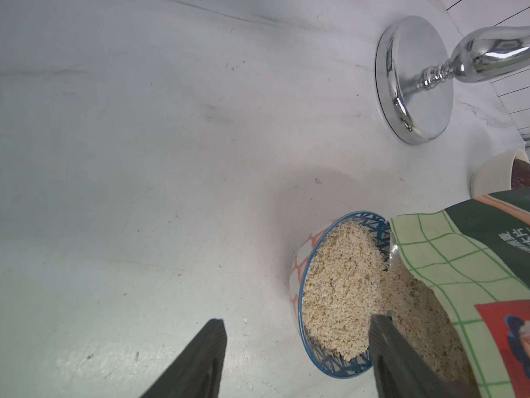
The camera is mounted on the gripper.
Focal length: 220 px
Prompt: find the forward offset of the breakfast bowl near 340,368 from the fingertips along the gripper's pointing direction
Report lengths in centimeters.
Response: 3.5 cm

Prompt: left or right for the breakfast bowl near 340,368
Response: right

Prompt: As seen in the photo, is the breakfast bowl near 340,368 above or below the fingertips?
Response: below

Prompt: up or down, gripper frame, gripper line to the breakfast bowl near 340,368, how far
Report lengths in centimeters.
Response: down by 9.6 cm

